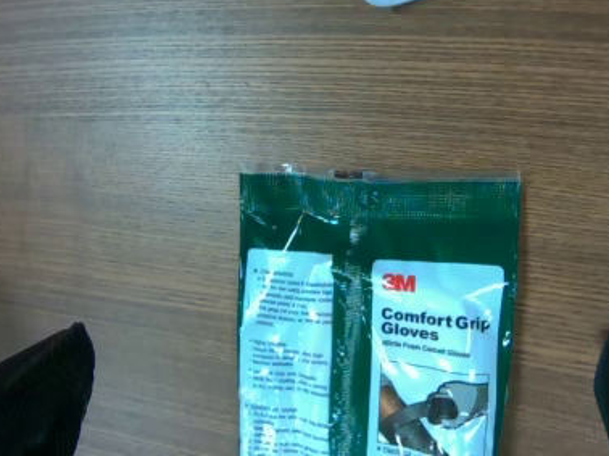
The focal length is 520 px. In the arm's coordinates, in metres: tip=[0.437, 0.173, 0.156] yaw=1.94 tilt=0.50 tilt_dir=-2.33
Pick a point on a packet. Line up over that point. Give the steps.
Packet: pixel (379, 257)
Spot straight below the gripper: (421, 247)
Offset right in the picture ≈ -0.020 m
Offset up in the picture ≈ -0.006 m
Picture right, in the arm's axes = (cos(yaw), sin(yaw)) = (cos(1.94), sin(1.94)) = (-0.361, 0.933)
Picture up, in the arm's axes = (-sin(yaw), cos(yaw)) = (-0.933, -0.361)
Move = offset right × picture right + offset up × picture up = -0.020 × (-0.361, 0.933) + (-0.006) × (-0.933, -0.361) = (0.013, -0.016) m
Goal = tip + move = (0.437, 0.173) + (0.013, -0.016) = (0.450, 0.157) m
Distance to move = √(0.013² + (-0.016)²) = 0.021 m
Lined up before the move (within 0.02 m)? 0.021 ≥ 0.02, so no
